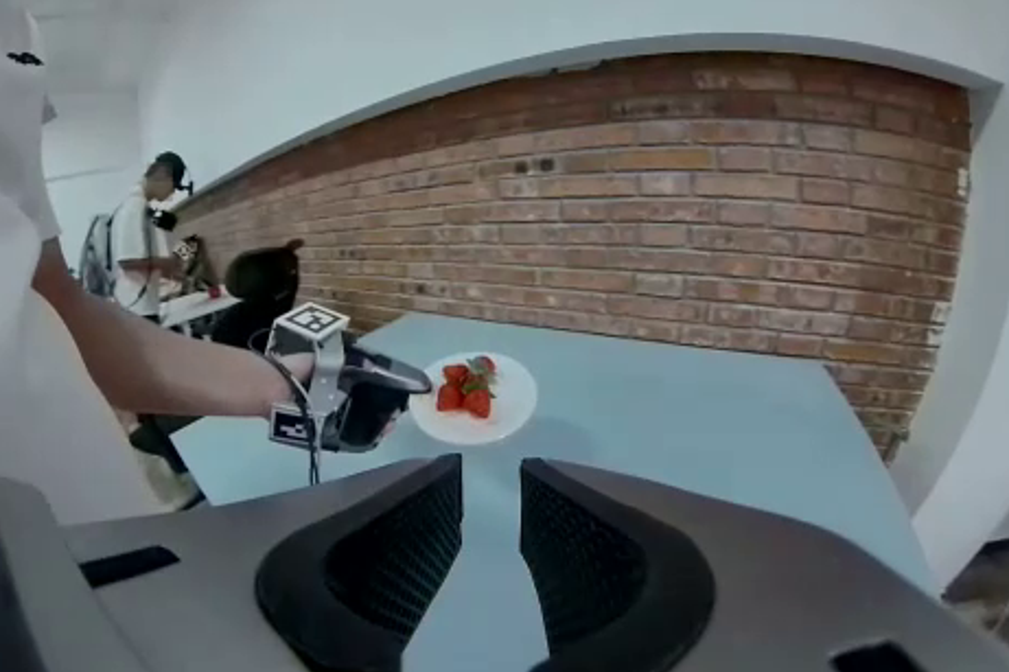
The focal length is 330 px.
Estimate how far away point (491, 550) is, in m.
0.32
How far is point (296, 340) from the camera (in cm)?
34.1
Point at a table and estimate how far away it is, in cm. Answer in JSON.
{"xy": [710, 436], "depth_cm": 45.3}
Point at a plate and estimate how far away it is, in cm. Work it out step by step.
Position in the image: (517, 388)
Opposite edges: (410, 399), (537, 399)
Apparent size = 537 - 410 = 127 px
Real size ≈ 15.3 cm
Depth = focal length × real size / apparent size = 330 × 15.3 / 127 = 39.8 cm
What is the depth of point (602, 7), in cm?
50.6
